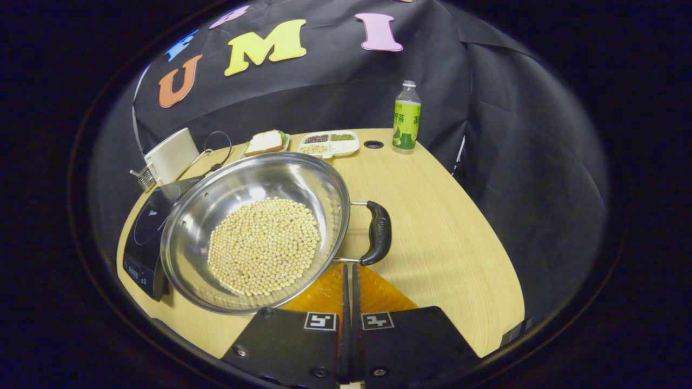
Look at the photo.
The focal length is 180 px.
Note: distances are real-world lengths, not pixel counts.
Question: How far apart, point to point, are the spot at pixel (274, 140) and the spot at pixel (246, 172)? A rough figure will do.
Answer: about 224mm

Question: Less than 200mm from the camera: is that where the spot at pixel (208, 201) is? (yes/no)
Answer: no

Question: So how far away from us is the spot at pixel (246, 172) in this picture? A rough figure will do.
Answer: about 271mm

Question: Which of the spot at pixel (314, 187) and the spot at pixel (435, 120) is at the greater distance from the camera?
Answer: the spot at pixel (435, 120)

Question: Estimate the real-world distance between the spot at pixel (435, 120) and the spot at pixel (208, 201). A rough figure will do.
Answer: about 836mm

